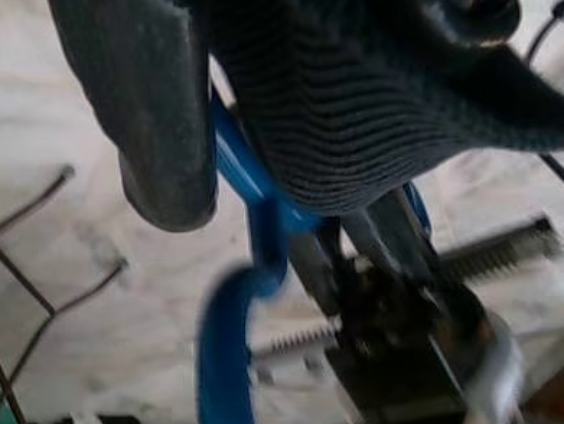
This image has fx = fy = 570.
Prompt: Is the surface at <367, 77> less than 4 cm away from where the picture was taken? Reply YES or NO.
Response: NO.

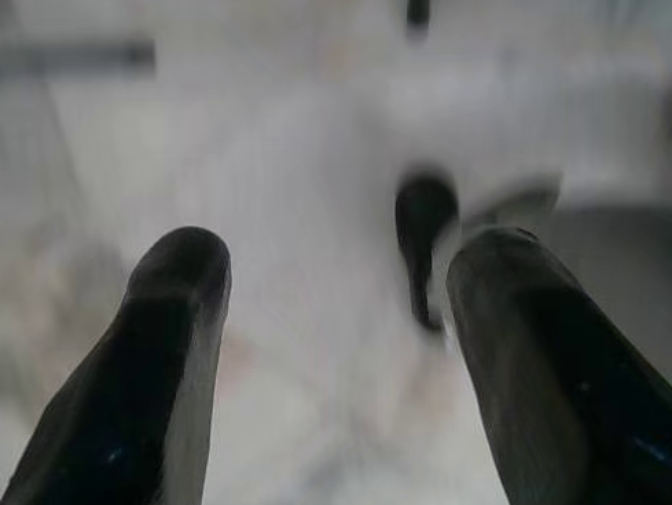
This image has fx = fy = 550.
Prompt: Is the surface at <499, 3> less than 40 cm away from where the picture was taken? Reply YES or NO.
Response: NO.

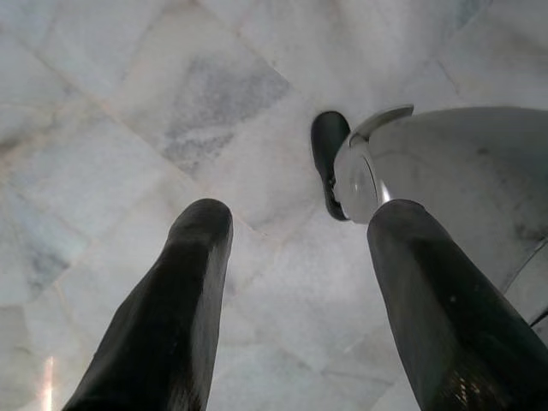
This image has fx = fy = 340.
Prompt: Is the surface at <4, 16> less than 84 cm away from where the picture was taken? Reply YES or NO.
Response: YES.

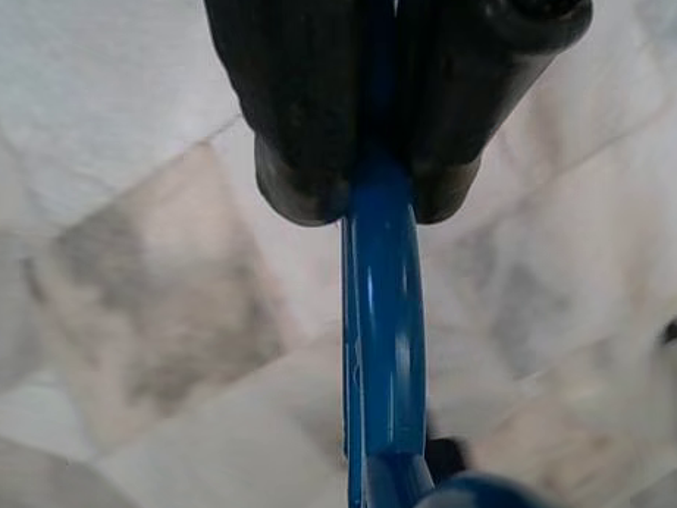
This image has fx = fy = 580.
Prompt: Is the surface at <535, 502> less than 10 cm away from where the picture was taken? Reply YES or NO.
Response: YES.

